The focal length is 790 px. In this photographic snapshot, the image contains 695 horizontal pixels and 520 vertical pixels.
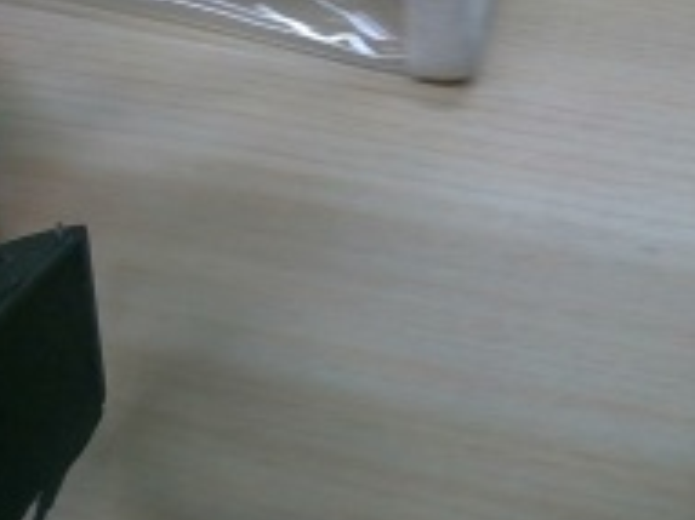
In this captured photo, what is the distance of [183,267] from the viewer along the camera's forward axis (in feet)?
0.374

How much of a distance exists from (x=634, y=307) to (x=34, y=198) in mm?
88

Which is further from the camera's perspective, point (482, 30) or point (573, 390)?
point (482, 30)

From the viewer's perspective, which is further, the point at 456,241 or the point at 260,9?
the point at 260,9

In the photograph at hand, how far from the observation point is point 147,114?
0.412 ft

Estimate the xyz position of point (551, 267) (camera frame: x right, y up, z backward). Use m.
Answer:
(0.029, -0.001, -0.110)

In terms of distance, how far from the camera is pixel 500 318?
0.353ft

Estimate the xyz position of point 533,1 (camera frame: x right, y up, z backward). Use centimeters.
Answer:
(3.2, 4.4, -13.0)

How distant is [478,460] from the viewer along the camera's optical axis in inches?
3.94

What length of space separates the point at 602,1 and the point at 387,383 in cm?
7.5

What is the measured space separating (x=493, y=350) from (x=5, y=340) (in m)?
0.061

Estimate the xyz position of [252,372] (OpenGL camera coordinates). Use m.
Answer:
(-0.012, -0.015, -0.107)

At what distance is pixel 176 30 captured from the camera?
0.434 feet

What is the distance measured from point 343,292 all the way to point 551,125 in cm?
4.2

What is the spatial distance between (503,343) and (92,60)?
81 millimetres

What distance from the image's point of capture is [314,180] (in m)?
0.118

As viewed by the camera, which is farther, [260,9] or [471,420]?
[260,9]

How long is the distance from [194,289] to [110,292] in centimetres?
1.2

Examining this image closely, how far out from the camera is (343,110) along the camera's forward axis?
12.3cm

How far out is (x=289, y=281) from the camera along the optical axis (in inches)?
4.41

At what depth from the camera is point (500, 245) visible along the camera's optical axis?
112 millimetres
